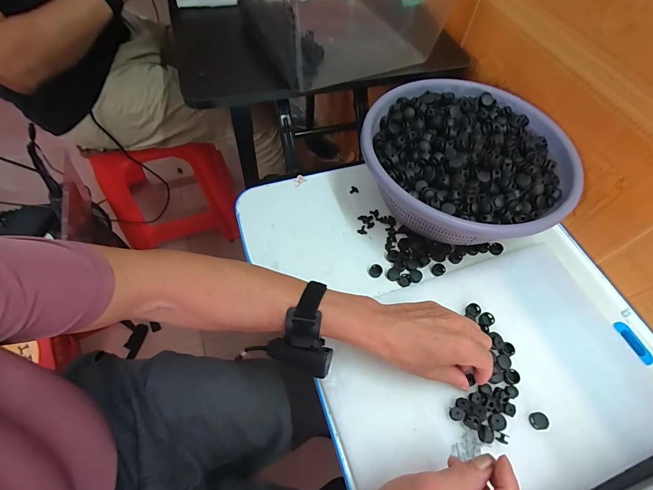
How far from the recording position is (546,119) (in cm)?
49.3

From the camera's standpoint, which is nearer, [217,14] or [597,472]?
[597,472]

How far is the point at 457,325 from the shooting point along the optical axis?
1.130 feet

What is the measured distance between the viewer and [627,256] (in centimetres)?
46.0

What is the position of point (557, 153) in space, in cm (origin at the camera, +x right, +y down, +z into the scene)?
(32.9, -13.1, 47.7)

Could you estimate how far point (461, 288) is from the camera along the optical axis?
0.450 metres

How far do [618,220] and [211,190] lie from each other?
1.019m

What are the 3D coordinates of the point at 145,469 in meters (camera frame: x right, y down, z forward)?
(-0.204, 0.253, 0.377)

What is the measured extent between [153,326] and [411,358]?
38.00 inches

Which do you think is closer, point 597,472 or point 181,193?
point 597,472

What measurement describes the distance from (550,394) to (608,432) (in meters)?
0.065

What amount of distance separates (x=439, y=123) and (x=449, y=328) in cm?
29.5

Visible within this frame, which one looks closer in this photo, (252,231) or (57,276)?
(57,276)

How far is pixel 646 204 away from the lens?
42.4cm

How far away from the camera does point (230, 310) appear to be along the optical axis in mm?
333

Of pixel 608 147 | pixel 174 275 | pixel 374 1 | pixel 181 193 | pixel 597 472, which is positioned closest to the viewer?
pixel 174 275

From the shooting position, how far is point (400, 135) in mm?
469

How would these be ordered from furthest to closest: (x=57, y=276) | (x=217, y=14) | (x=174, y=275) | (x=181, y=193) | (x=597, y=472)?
(x=181, y=193) → (x=217, y=14) → (x=597, y=472) → (x=174, y=275) → (x=57, y=276)

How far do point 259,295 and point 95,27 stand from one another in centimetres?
54.2

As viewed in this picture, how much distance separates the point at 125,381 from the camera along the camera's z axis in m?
0.444

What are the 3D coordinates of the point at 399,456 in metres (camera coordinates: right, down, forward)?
(0.075, 0.218, 0.345)

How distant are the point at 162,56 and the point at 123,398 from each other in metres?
0.736

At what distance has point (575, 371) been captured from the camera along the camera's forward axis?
0.396 m
